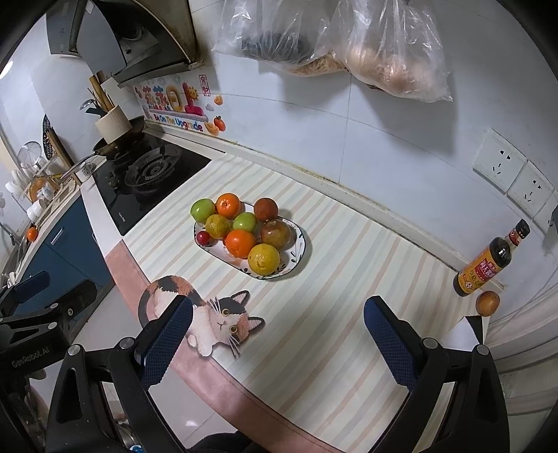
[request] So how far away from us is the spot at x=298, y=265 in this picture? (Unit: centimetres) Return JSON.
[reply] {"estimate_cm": 45.7}
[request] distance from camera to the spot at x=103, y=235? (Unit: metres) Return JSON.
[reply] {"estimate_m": 0.559}
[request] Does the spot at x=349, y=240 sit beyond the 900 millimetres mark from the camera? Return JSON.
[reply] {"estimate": false}
